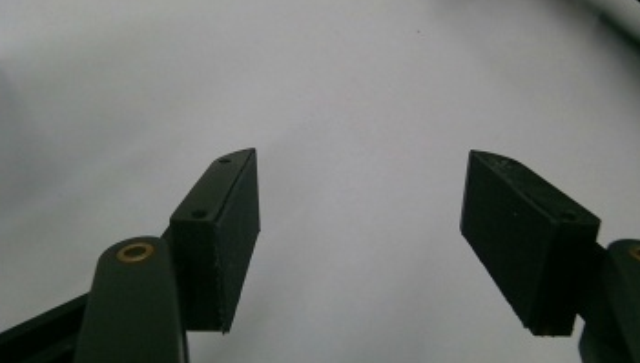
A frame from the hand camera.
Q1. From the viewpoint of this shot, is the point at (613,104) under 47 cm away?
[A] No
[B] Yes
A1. [B]

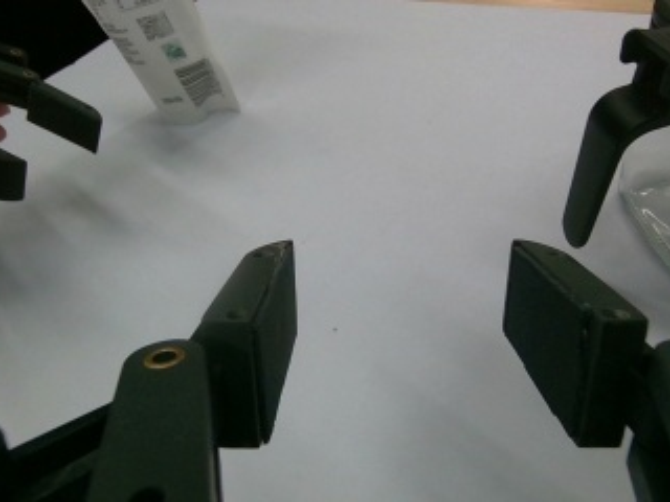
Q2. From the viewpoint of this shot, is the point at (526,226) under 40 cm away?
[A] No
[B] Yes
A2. [B]

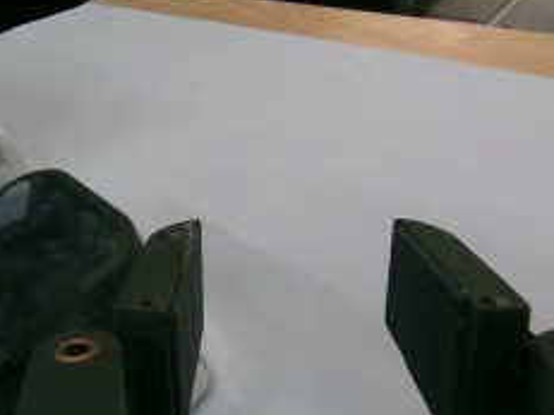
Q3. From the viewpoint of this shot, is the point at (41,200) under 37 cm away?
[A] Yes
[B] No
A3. [A]

